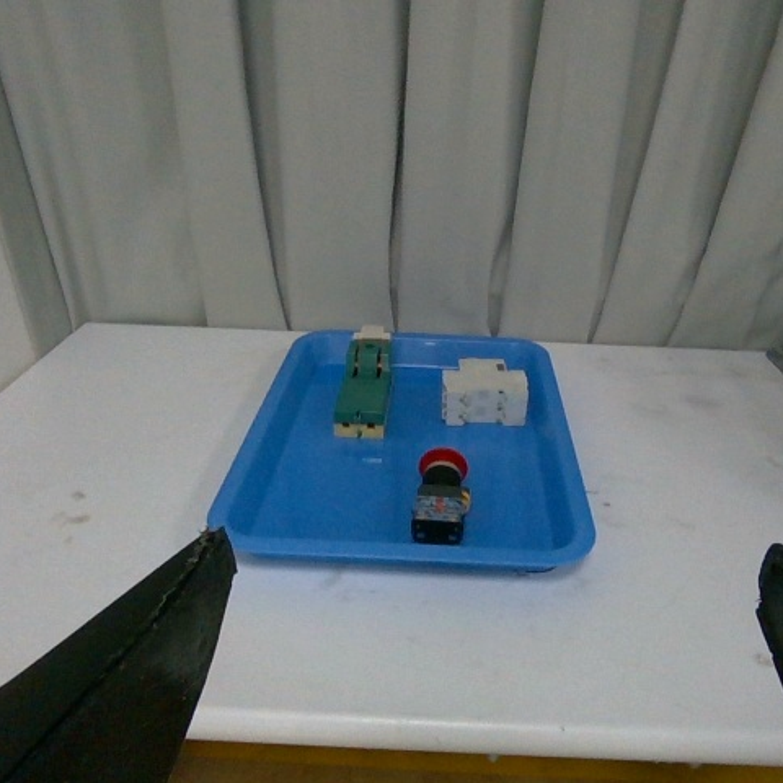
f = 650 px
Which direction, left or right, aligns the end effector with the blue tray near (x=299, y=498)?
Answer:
Left.
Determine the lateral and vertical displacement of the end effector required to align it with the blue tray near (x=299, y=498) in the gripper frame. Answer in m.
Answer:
Left 0.108 m / down 0.251 m.
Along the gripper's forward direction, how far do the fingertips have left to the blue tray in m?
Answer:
Approx. 0.325 m.
